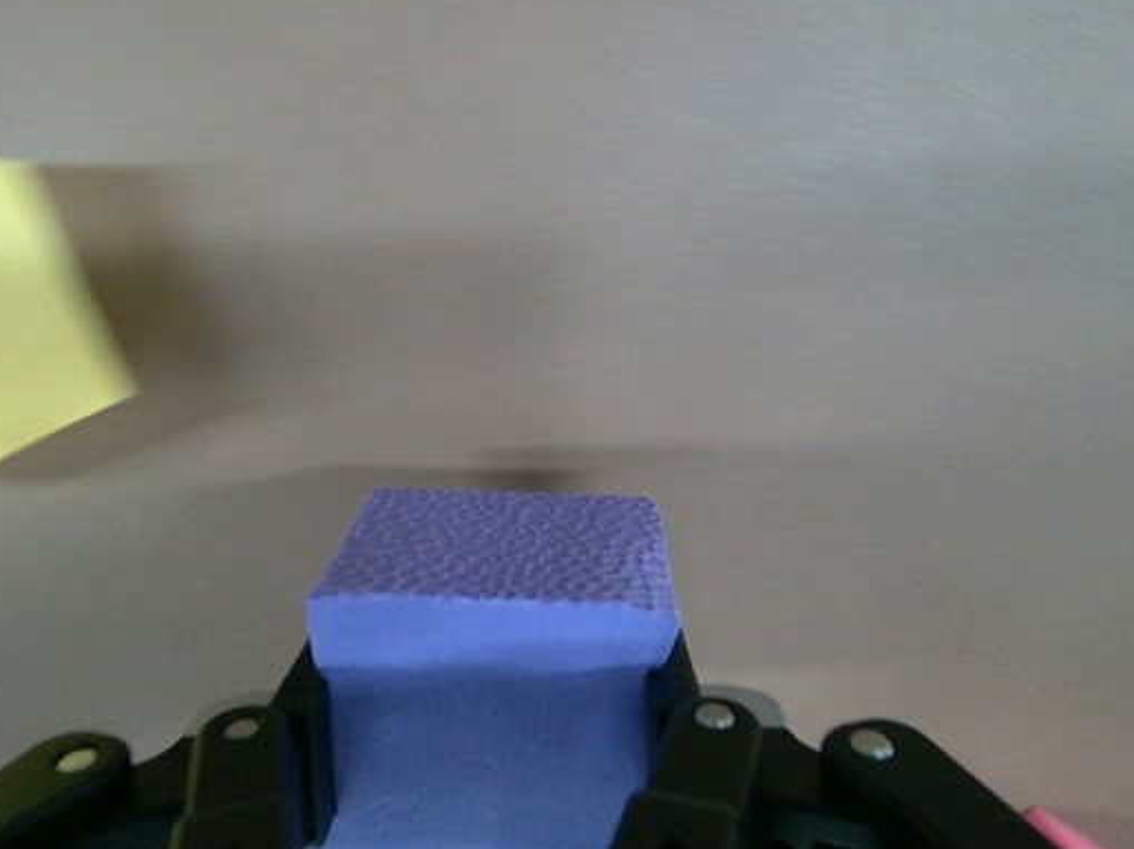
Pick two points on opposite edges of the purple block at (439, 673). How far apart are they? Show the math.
Real span ~ 4.8 cm
Opposite edges: (326, 673), (644, 673)
Span in the image = 644 - 326 = 318 px
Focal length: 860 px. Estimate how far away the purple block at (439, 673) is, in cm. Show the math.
Depth = focal length * real span / span in the image = 860 * 4.8 / 318 = 13.0 cm
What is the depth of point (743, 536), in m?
0.226
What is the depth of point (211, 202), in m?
0.209
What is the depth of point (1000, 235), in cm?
21.8
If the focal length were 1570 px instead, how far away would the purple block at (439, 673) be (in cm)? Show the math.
Depth = focal length * real span / span in the image = 1570 * 4.8 / 318 = 23.7 cm
